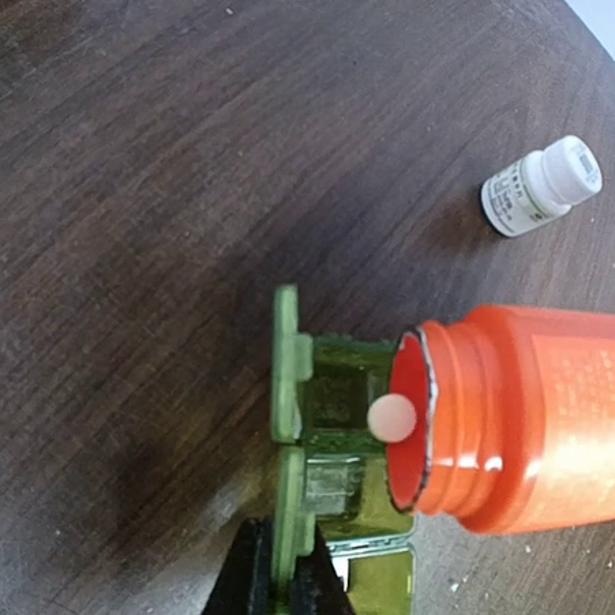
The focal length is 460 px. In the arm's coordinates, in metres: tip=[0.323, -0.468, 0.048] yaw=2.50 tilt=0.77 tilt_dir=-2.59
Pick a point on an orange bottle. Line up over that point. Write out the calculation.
Orange bottle: at (557, 416)
Spot straight below the gripper: (237, 513)
Error right in the image ≈ 0.039 m
Error up in the image ≈ 0.025 m
Image right, in the arm's axes = (cos(yaw), sin(yaw)) = (cos(2.50), sin(2.50)) = (-0.801, 0.598)
Image up, in the arm's axes = (-sin(yaw), cos(yaw)) = (-0.598, -0.801)
Move = error right · image right + error up · image up = 0.039 · (-0.801, 0.598) + 0.025 · (-0.598, -0.801) = (-0.046, 0.003) m
Goal = tip + move = (0.323, -0.468) + (-0.046, 0.003) = (0.277, -0.465) m
Distance to move = √((-0.046)² + 0.003²) = 0.046 m
Lined up before the move (within 0.02 m)? 0.046 ≥ 0.02, so no
